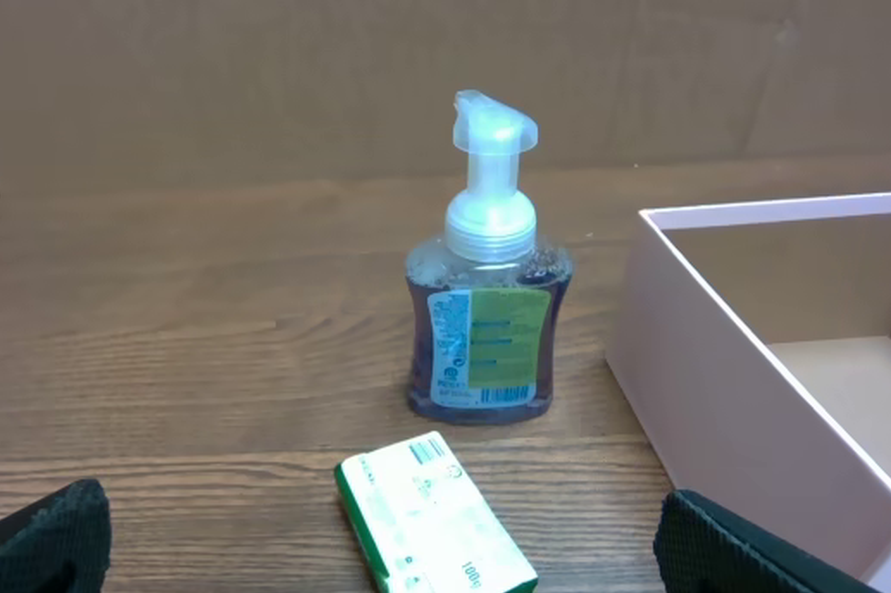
- Toward the small white-green packet in the image: is the bottle moved up or down?
- Down
- Horizontally, is the gripper to the left or right of the bottle in the frame?
- Left
- From the gripper, is the small white-green packet toward the right or left edge of the image?
- Right
- Does a 42mm forward stroke of the gripper carry the fingertips past the small white-green packet? Write 1 for yes and 0 for no.
- 0
